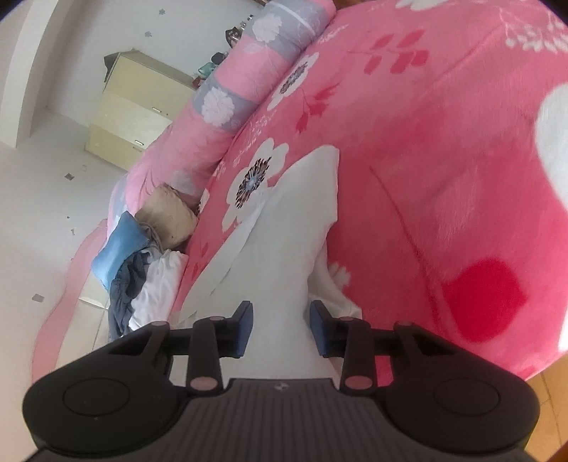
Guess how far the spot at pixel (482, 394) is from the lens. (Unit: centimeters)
4 cm
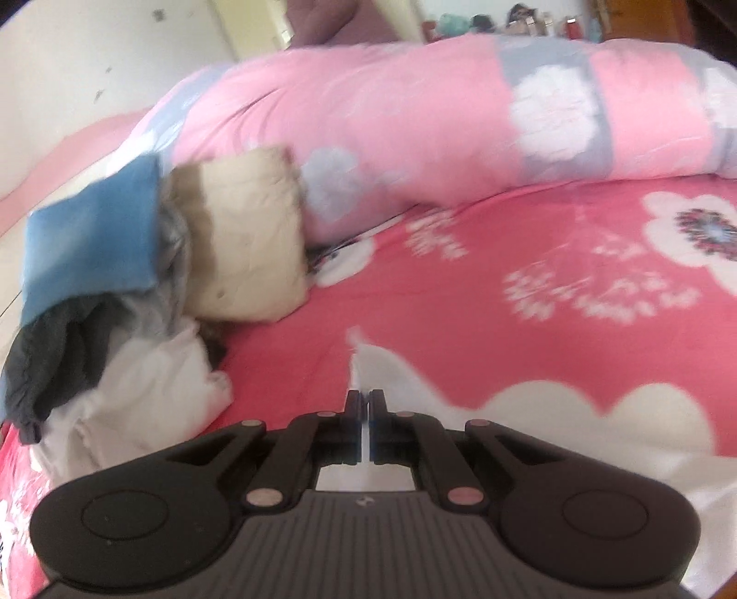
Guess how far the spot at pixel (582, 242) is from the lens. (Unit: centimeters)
33 cm
